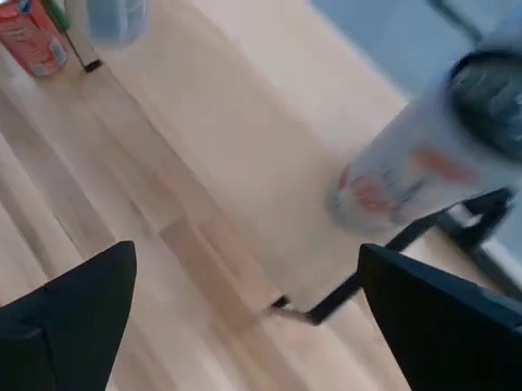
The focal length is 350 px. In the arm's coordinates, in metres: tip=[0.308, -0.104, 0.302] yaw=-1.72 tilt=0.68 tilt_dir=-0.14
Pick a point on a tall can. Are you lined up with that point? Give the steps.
Tall can: at (475, 135)
Where the gripper would land, going straight down: (235, 295)
Gap right in the image: about 0.089 m
Gap up in the image: about 0.049 m
Image right, in the arm's axes = (cos(yaw), sin(yaw)) = (cos(-1.72), sin(-1.72)) = (-0.149, -0.989)
Image up, in the arm's axes = (-sin(yaw), cos(yaw)) = (0.989, -0.149)
Move = gap right * image right + gap up * image up = 0.089 * (-0.149, -0.989) + 0.049 * (0.989, -0.149) = (0.035, -0.095) m
Target = tip + move = (0.308, -0.104) + (0.035, -0.095) = (0.343, -0.199) m
Length of the move = sqrt(0.035^2 + (-0.095)^2) = 0.101 m
Lined up (within 0.02 m)? 0.101 >= 0.02, so no
